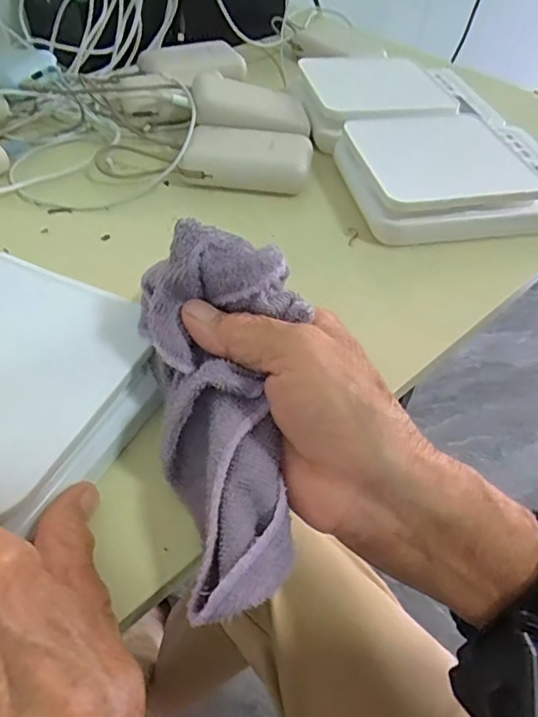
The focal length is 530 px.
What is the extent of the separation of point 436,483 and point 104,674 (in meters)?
0.127

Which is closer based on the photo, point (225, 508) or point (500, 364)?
point (225, 508)

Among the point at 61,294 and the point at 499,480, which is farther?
the point at 499,480

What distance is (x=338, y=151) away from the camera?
441mm

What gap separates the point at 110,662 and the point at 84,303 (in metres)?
0.180

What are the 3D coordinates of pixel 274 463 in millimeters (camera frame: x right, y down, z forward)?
(2, 43, 213)

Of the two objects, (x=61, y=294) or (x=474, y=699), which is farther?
(x=61, y=294)

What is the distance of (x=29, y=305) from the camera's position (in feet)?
0.929

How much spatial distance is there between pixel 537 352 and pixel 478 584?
1.281m

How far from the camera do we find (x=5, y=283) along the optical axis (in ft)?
0.964

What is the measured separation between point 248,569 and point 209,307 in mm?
111

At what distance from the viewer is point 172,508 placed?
0.807ft

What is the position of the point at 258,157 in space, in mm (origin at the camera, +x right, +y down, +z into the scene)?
(-8, -160, 418)

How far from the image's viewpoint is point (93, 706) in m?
0.153

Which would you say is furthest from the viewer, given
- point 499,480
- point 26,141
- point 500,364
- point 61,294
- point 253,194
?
point 500,364

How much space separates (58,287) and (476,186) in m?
0.374

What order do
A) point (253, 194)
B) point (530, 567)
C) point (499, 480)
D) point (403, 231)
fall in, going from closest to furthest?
point (530, 567)
point (403, 231)
point (253, 194)
point (499, 480)

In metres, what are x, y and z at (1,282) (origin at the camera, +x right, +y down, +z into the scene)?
(-0.150, -0.043, 0.294)

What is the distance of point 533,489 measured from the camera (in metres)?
1.062

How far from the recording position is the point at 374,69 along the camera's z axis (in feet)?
1.767

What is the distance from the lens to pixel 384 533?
200 millimetres

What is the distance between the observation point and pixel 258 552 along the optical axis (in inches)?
7.56
